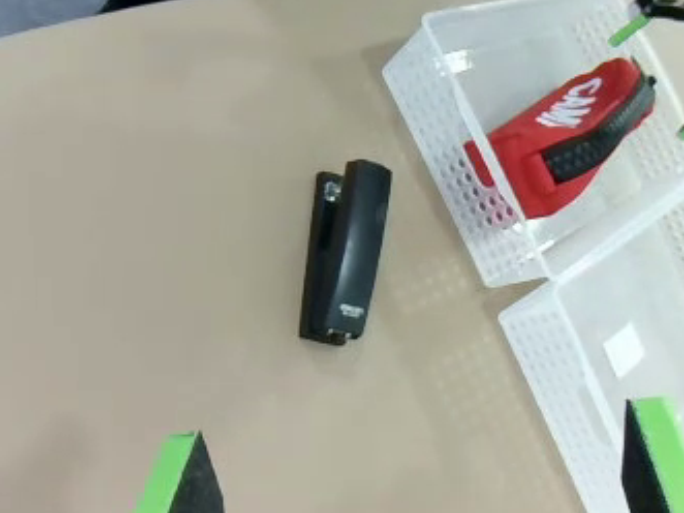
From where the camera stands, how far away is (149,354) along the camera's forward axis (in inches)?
16.78

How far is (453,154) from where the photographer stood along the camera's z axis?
21.51 inches

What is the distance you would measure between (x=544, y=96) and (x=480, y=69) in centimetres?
6.3

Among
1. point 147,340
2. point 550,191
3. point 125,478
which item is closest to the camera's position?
point 125,478

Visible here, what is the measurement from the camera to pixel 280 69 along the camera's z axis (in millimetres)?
528

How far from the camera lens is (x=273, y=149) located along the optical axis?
0.508m

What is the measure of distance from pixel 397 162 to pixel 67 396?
0.298 m

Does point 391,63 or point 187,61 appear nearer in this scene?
point 187,61

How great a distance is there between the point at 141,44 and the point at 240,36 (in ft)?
0.251

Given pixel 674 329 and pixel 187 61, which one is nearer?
pixel 187 61

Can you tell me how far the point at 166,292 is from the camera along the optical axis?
1.448 ft

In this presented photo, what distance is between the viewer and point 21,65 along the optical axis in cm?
42.7

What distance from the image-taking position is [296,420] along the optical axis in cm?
46.4

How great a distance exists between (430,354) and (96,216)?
9.92 inches

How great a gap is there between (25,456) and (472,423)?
1.027ft

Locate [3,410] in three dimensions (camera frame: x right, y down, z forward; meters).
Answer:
(-0.183, 0.085, 0.373)

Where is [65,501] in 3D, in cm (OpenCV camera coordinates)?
(-15.1, 13.5, 37.7)

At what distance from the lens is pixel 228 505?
1.395 ft

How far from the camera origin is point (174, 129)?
0.472m

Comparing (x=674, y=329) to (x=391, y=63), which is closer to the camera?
(x=391, y=63)

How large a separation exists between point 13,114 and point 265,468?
263mm

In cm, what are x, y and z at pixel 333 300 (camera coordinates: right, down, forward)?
(-0.5, 2.7, 45.6)

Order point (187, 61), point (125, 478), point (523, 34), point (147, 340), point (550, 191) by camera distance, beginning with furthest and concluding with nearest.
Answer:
1. point (523, 34)
2. point (550, 191)
3. point (187, 61)
4. point (147, 340)
5. point (125, 478)
